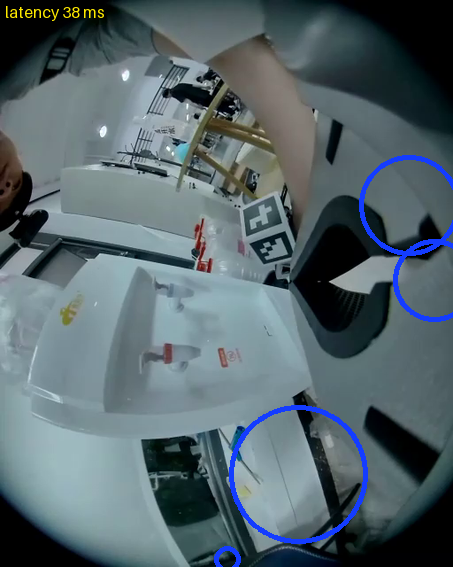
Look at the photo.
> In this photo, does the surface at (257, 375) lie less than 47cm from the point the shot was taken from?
Yes.
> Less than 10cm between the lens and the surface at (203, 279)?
No.
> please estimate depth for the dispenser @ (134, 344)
16cm.
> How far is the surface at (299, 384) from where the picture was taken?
19cm.
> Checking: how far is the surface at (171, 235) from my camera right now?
118cm.
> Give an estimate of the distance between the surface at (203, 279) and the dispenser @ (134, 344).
20cm.
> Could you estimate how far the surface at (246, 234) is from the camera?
18cm.
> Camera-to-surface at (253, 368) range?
22cm.
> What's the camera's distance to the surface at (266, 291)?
38cm.
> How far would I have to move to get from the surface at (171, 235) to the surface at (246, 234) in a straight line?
120cm.
